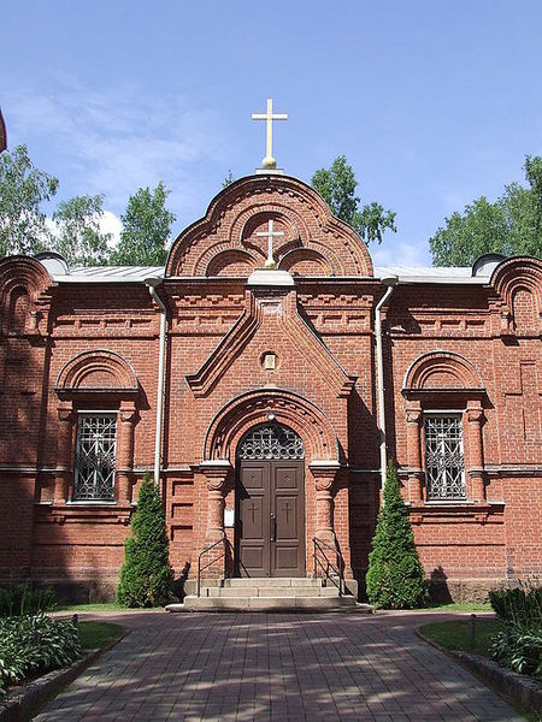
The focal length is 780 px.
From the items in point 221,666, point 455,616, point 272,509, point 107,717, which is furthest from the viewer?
point 272,509

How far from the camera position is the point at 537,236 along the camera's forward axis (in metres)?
25.5

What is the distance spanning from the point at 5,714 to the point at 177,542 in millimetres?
8477

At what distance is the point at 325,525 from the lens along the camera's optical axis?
44.5ft

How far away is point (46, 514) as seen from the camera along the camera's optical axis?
14562 mm

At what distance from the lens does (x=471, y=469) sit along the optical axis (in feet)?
48.4

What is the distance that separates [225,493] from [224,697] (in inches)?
275

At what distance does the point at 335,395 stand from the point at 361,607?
3.74 m

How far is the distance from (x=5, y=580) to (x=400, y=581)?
7.11 m

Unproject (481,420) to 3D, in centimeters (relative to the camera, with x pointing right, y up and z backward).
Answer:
(407, -115, -1504)

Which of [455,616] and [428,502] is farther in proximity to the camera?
[428,502]

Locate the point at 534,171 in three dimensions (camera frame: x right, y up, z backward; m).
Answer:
(8.77, 6.32, -25.89)

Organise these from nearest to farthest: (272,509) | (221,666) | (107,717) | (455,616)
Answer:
(107,717) → (221,666) → (455,616) → (272,509)

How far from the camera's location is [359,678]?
7523 mm

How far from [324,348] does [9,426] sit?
245 inches

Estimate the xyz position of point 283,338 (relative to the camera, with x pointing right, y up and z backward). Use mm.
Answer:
(234, 413, -14406)

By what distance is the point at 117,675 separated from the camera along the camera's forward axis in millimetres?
7719

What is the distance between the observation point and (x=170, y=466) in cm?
1466

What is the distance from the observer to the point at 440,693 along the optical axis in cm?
701

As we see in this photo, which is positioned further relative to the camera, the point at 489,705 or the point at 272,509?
the point at 272,509

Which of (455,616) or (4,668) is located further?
(455,616)

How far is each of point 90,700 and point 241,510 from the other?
7.17m

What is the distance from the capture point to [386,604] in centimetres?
1305
